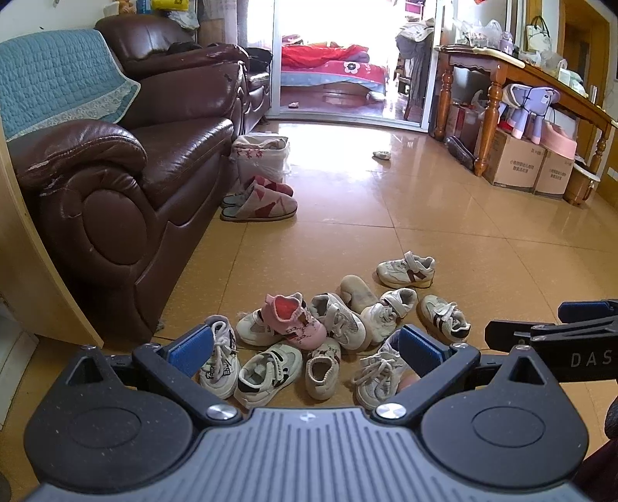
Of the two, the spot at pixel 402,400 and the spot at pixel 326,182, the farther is the spot at pixel 326,182.
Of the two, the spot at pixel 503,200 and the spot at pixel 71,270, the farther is the spot at pixel 503,200.
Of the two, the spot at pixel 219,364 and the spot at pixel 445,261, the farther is the spot at pixel 445,261.
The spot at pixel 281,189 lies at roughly 39.5 inches from the camera.
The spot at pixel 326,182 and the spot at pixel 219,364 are 35.7 inches apart.
